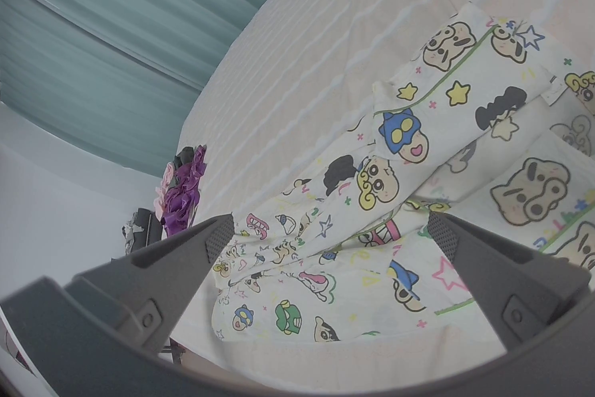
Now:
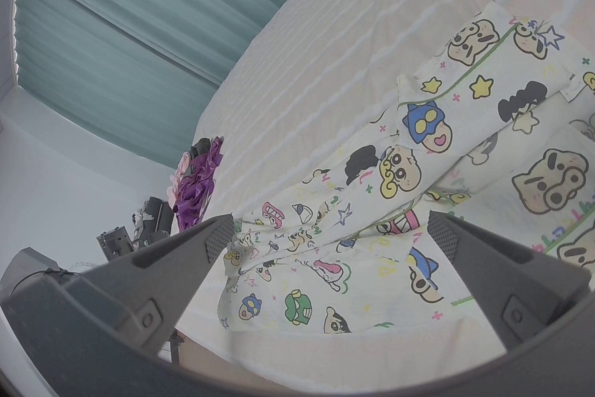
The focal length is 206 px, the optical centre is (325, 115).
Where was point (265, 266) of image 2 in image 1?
[253, 278]
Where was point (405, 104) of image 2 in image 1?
[381, 113]
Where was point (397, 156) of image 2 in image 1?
[374, 167]
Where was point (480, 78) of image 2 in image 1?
[456, 84]
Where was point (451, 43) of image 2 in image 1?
[426, 47]
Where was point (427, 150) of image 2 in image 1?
[404, 161]
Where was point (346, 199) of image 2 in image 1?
[326, 210]
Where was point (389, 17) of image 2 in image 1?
[365, 19]
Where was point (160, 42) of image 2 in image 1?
[139, 50]
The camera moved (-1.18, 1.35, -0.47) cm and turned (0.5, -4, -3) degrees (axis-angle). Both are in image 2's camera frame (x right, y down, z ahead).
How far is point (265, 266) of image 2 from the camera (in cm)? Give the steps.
In image 1: (253, 278)
Lens distortion: too large to triangulate
Depth by eye ≈ 24.3 cm
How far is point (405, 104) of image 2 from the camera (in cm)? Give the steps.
In image 1: (381, 113)
Lens distortion: small
Corrected for the turn = (381, 113) rotated by (-0.5, 4, 3) degrees = (397, 118)
Shift in y = 118 - 104 = 14 px
Pixels from centre = 118 - 115 = 3 px
Depth = (focal length × move down - pixels from centre × move ahead) / shift = (206 × 1.35 - 3 × (-0.47)) / 14 = (278.1 - (-1.41)) / 14 = 279.51 / 14 = 20.0 cm
